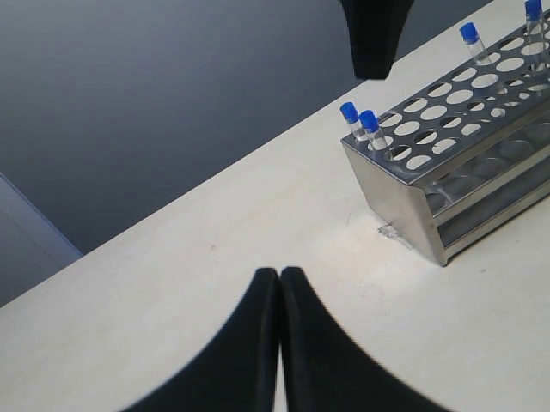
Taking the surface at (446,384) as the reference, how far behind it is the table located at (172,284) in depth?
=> ~247 millimeters
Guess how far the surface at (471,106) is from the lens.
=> ~358 millimeters
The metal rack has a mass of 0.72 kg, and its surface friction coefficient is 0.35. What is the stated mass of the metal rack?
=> 0.72 kg
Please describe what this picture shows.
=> A metal rack with round holes, holding several blue-capped clear tubes, stands on a pale surface, with dark gripper parts visible at the top and bottom of the view.
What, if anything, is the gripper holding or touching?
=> Nothing
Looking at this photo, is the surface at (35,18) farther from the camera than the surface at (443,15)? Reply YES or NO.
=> NO
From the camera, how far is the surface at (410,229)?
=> ~360 millimeters
